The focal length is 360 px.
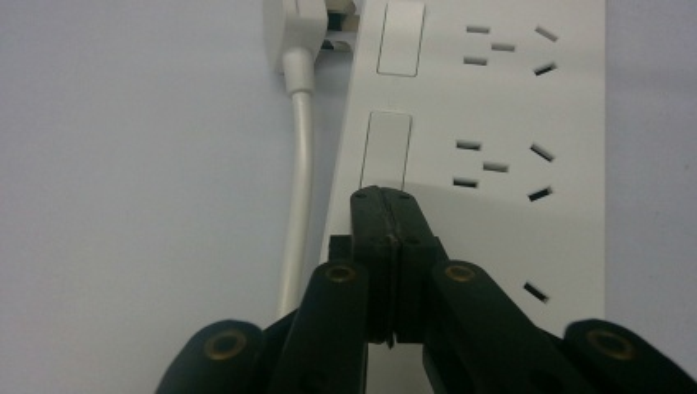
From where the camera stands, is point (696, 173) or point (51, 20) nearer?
point (696, 173)

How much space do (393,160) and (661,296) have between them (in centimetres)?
10.6

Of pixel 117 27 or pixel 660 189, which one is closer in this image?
pixel 660 189

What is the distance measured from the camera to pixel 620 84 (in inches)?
5.58

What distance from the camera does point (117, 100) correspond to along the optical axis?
0.521 ft

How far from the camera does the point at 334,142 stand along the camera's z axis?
14.5 centimetres

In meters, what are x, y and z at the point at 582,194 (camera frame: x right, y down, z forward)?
(0.072, -0.001, 0.109)

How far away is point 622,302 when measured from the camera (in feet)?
0.41

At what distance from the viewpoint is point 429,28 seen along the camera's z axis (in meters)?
0.12

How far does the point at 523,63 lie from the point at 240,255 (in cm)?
12.3

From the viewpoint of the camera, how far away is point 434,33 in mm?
125

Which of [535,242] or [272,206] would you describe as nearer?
[535,242]

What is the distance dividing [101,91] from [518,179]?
0.18 m

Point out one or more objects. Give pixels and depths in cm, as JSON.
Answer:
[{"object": "white power strip", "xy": [528, 107], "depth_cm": 11.6}]

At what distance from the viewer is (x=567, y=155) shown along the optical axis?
0.11 meters

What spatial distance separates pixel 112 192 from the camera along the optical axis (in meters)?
0.15

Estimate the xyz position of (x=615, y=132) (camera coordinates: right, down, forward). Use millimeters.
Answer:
(104, -25, 138)
